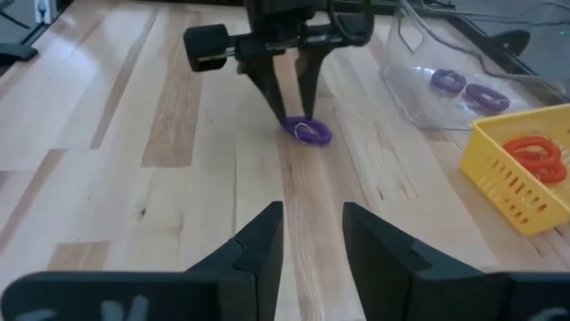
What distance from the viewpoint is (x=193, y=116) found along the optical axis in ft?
1.081

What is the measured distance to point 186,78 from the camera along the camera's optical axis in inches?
14.89

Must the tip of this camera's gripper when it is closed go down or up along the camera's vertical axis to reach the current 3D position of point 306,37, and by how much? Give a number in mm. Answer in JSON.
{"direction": "up", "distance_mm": 135}

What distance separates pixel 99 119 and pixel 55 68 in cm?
12.8

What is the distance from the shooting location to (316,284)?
0.216 metres

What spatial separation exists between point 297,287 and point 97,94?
315 millimetres

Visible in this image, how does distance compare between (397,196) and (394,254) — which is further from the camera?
(397,196)

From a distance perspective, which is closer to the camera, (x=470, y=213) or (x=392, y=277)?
(x=392, y=277)

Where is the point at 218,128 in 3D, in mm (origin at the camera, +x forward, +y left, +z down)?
(319, 73, -37)

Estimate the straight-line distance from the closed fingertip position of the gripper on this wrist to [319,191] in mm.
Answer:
168

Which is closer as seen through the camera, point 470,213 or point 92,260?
point 92,260

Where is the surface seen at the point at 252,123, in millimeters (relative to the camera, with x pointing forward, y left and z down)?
(330, 37, -45)

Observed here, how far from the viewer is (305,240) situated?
0.240 metres

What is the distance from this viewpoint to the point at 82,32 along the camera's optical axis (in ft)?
1.411

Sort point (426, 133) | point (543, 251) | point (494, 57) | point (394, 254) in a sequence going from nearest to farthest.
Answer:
1. point (394, 254)
2. point (543, 251)
3. point (426, 133)
4. point (494, 57)

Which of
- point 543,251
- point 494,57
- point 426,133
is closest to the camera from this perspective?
point 543,251

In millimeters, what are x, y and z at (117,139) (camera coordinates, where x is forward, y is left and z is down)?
(294, 172, -24)

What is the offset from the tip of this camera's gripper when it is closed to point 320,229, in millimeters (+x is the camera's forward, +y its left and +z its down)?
(139, -19, 39)

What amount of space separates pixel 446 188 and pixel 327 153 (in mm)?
126

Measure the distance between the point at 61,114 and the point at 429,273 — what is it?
0.378m

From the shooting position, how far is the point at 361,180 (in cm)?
28.9

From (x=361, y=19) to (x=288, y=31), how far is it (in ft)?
0.236

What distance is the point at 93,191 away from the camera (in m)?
0.251

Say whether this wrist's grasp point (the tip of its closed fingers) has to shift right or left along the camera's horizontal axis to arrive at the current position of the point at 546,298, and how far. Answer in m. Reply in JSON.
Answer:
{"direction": "right", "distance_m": 0.022}

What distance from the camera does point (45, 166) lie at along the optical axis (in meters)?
0.263

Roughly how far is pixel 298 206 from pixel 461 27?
1.834ft

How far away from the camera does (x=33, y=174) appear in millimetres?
256
